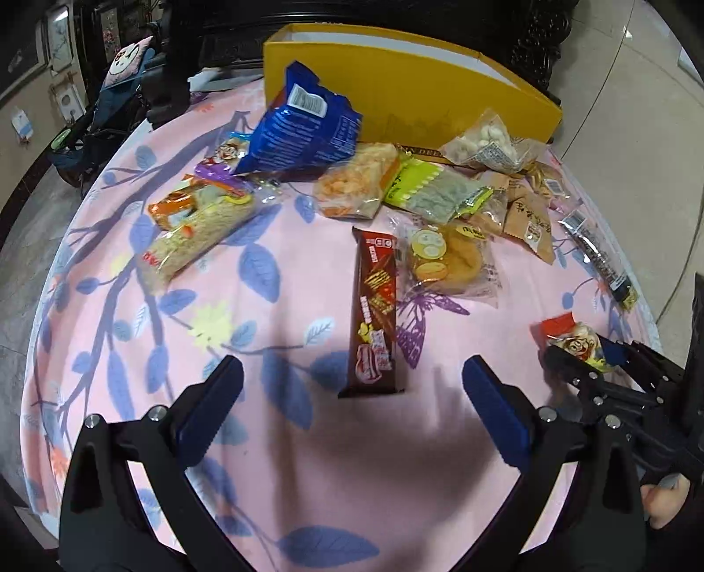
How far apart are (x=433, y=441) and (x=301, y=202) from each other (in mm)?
204

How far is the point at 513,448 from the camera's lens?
2.42 inches

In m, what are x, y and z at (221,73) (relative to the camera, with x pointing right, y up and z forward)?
(-0.278, 0.442, 0.404)

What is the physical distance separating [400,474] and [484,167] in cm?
27.3

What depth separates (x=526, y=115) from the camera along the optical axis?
20.9cm

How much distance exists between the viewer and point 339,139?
0.633 ft

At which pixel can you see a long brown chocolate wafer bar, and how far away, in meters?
(374,308), 0.162 meters

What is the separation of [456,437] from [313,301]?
0.419 feet

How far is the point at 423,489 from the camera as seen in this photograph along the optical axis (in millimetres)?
119

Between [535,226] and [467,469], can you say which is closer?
[467,469]

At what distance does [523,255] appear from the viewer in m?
0.223

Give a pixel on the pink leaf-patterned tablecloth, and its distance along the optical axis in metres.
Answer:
(264, 462), 0.120 metres

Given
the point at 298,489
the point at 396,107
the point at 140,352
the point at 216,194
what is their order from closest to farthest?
the point at 298,489 < the point at 140,352 < the point at 216,194 < the point at 396,107

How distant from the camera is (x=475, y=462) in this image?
0.421 ft

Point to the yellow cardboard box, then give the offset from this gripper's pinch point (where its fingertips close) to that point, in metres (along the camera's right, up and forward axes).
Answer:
(409, 97), offset (0.054, 0.203, 0.074)

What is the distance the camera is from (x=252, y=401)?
0.451ft

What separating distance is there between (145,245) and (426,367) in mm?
239

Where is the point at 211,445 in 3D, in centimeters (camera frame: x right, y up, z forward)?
(-8.1, -9.6, 11.8)

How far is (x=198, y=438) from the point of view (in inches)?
2.60

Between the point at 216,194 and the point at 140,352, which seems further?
the point at 216,194
